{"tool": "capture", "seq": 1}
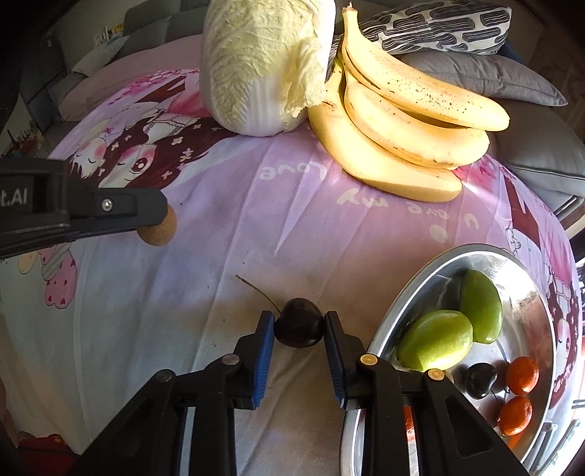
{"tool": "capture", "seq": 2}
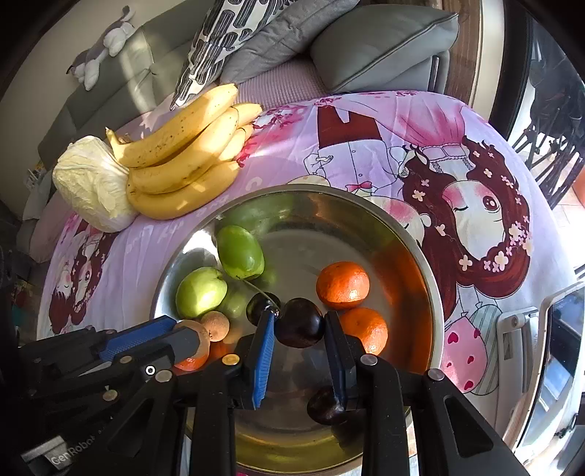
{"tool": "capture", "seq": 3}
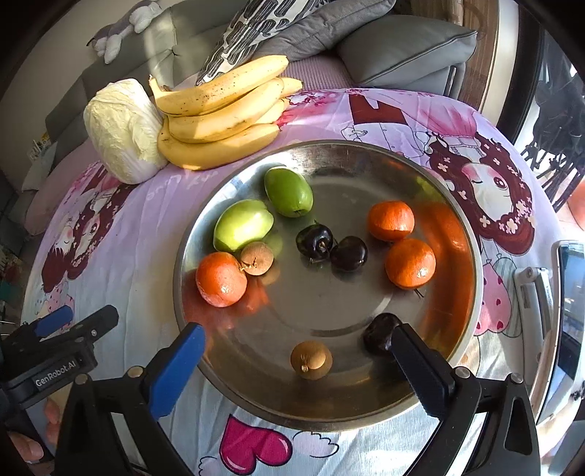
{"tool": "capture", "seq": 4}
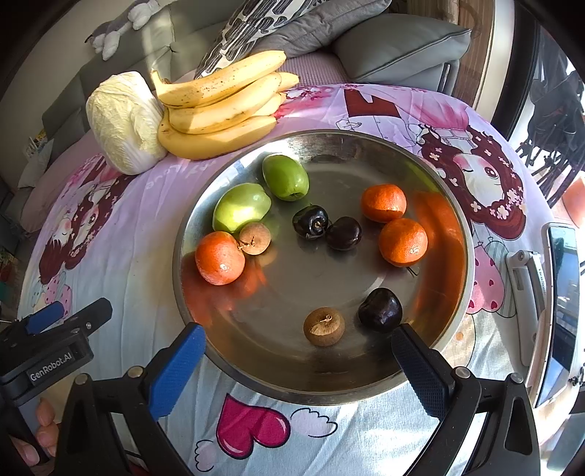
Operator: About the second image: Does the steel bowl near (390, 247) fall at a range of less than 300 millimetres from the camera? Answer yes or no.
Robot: Yes
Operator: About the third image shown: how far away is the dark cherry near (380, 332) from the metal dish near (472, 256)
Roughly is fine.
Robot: 88 millimetres
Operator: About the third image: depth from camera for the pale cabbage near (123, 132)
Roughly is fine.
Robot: 184 millimetres
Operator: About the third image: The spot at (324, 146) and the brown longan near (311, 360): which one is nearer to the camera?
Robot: The brown longan near (311, 360)
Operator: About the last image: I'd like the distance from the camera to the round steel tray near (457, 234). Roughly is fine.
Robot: 140 millimetres
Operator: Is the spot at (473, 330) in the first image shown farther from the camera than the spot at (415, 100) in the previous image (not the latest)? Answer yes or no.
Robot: No
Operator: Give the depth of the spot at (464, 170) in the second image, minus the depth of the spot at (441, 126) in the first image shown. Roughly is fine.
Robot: 41 millimetres
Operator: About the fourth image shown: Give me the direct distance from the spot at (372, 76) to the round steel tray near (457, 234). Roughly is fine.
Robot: 387 millimetres
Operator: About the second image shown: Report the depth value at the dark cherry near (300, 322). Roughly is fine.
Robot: 115 millimetres
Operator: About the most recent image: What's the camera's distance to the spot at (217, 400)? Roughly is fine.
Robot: 132 millimetres
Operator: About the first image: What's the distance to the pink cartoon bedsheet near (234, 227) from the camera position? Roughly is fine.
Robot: 158 millimetres
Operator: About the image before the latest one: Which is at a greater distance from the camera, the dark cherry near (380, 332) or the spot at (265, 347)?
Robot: The spot at (265, 347)
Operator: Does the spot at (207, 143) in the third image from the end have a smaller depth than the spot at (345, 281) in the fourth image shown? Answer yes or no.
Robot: No
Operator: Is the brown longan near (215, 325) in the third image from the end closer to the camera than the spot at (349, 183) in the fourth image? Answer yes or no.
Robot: Yes
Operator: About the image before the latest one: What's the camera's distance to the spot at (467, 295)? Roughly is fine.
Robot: 120 millimetres
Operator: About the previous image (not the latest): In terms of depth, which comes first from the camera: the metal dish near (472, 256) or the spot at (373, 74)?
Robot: The metal dish near (472, 256)
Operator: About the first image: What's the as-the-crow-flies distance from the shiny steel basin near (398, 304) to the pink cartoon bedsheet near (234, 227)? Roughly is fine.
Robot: 120 millimetres
